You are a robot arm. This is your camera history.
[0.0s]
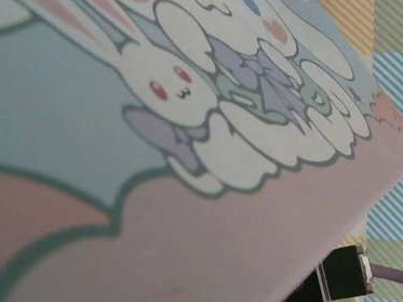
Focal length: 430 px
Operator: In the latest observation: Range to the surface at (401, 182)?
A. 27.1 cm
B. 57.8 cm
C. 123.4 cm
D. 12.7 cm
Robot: B
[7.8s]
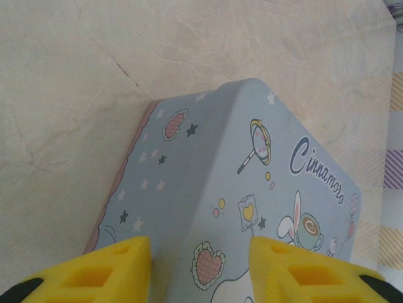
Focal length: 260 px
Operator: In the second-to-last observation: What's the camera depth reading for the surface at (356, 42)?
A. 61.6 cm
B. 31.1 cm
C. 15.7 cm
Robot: A
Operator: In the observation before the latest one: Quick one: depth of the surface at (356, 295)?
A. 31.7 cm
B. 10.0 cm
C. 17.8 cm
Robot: C
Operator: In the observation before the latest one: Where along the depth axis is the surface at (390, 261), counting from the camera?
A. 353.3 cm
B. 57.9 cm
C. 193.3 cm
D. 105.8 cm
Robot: B
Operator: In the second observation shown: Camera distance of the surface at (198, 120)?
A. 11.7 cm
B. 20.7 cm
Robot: A
